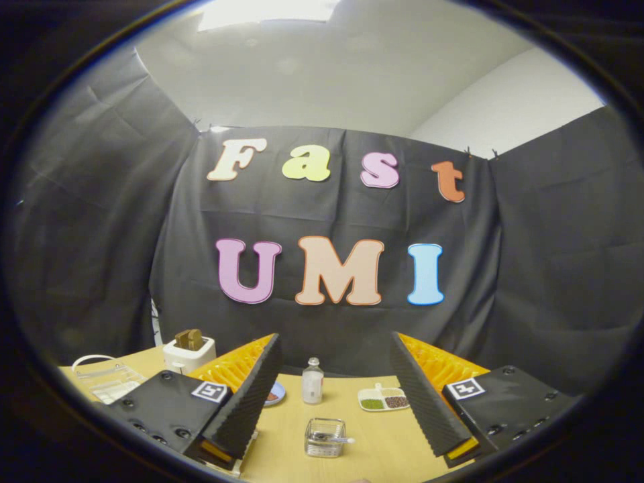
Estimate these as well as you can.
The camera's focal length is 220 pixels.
What's the straight distance from the spot at (347, 145) over to the spot at (225, 156)? (Unit: cm) Roughly is fine. Reply in plain English.
About 73 centimeters apart.
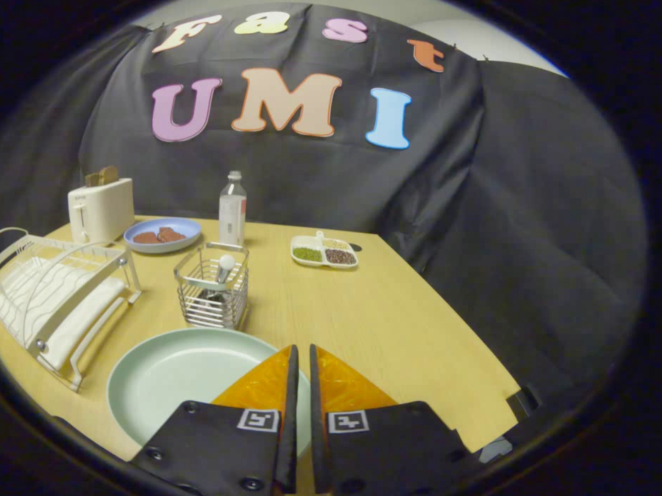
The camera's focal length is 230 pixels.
What's the straight distance from the spot at (351, 258) over to the spot at (488, 222)? (Unit: cm) Roughly is fine. Reply in plain English.
About 66 centimeters apart.
